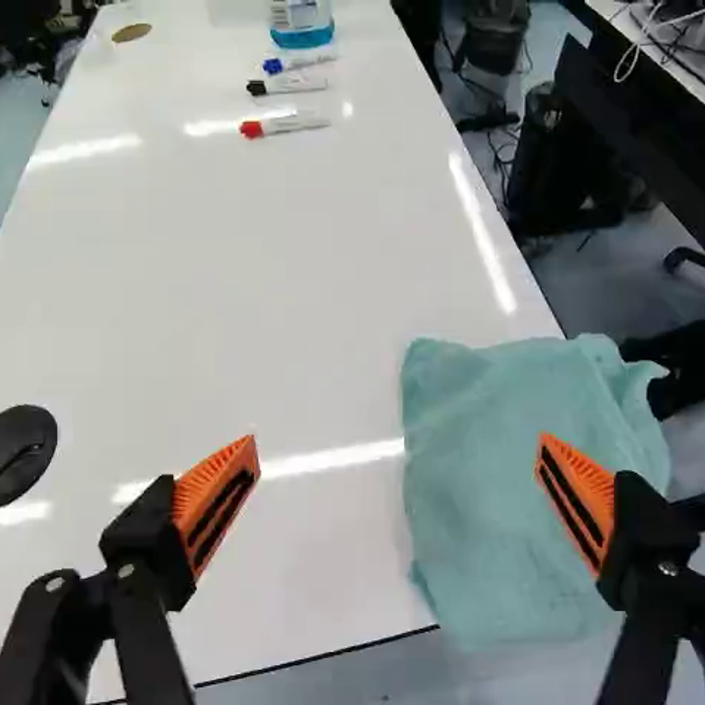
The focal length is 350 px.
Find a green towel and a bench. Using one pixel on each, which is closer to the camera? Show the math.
Green towel: pixel (505, 505), depth ≈ 21.8 cm
Bench: pixel (203, 294), depth ≈ 36.0 cm
Comparison: 21.8 < 36.0
Answer: green towel
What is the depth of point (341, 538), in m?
0.254
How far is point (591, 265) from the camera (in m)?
1.375
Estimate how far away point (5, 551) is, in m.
0.254
